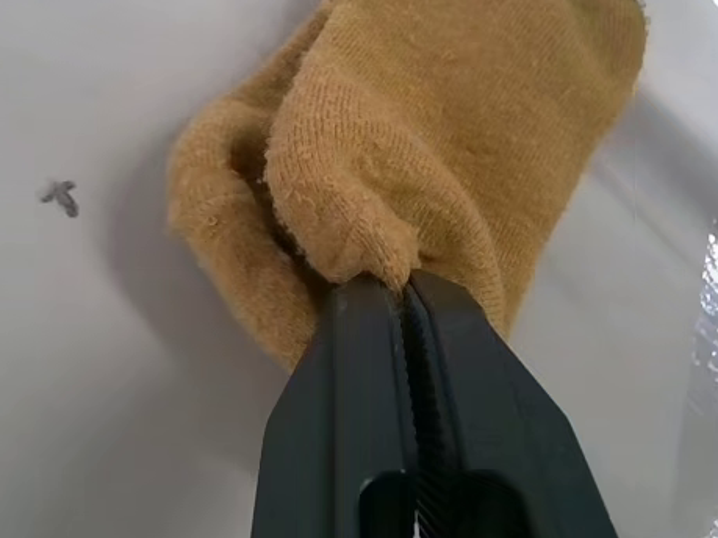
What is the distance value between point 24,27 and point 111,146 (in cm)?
3.5

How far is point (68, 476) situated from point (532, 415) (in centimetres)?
6.6

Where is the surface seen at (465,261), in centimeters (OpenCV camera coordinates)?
(1.8, -0.1, 10.9)

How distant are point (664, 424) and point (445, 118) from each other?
0.340ft

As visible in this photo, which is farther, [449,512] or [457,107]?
[457,107]

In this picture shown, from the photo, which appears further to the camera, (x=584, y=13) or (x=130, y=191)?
(x=584, y=13)

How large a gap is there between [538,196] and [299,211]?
0.07 meters

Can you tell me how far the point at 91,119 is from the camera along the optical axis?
0.12 meters

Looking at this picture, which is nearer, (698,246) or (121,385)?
(121,385)

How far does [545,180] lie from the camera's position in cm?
14.5

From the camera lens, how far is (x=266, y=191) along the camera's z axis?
0.371 feet

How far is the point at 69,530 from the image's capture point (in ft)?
0.28

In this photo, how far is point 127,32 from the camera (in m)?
0.14

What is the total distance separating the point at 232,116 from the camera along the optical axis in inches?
4.77

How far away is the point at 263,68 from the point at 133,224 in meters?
0.06

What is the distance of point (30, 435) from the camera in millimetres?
89

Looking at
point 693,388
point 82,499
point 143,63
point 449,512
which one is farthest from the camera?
point 693,388

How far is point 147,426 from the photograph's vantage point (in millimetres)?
98

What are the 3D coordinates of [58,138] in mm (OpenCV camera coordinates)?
(-57, -25, 114)

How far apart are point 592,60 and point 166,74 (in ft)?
0.36

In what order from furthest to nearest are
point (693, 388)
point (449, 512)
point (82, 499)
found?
point (693, 388) → point (82, 499) → point (449, 512)

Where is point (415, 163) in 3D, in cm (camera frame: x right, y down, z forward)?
(1.0, -1.9, 10.8)

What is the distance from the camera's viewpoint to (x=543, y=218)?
14.1 centimetres
